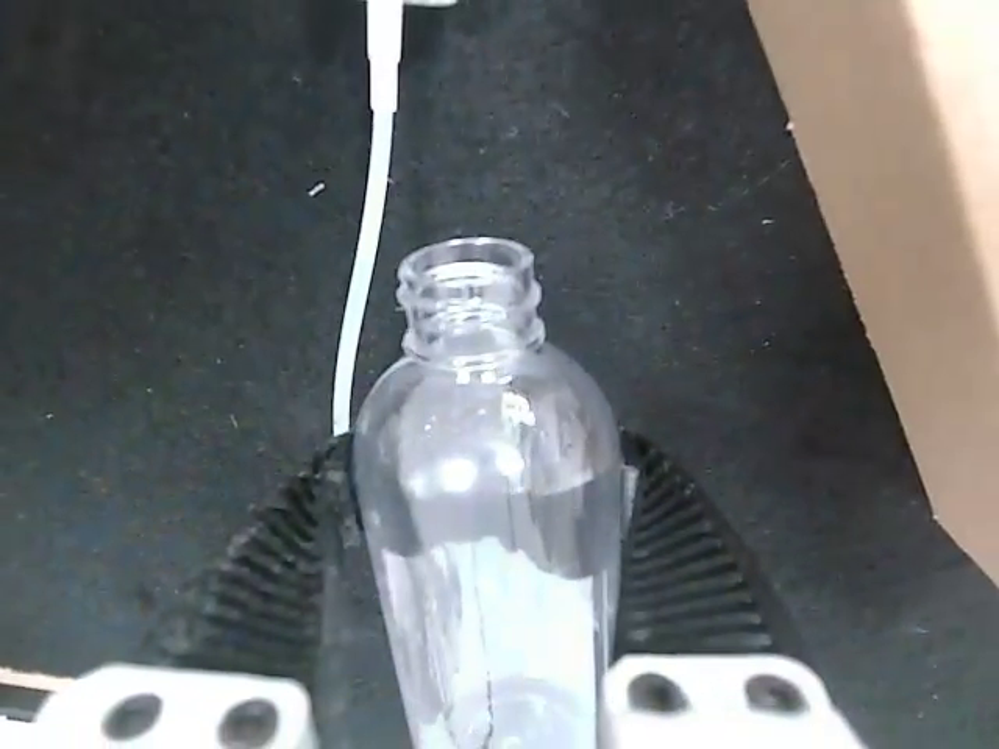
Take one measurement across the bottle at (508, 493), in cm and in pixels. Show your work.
True size ≈ 4.5 cm
Opposite edges: (358, 493), (622, 493)
Size in pixels = 622 − 358 = 264 px
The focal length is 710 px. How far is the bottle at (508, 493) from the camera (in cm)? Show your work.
Distance from the camera = focal length × true size ÷ size in pixels = 710 × 4.5 ÷ 264 = 12.1 cm
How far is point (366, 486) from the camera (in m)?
0.12
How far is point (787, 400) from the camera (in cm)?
15.5
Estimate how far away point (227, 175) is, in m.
0.13
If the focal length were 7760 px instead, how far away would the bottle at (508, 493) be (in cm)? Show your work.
Distance from the camera = focal length × true size ÷ size in pixels = 7760 × 4.5 ÷ 264 = 132.3 cm
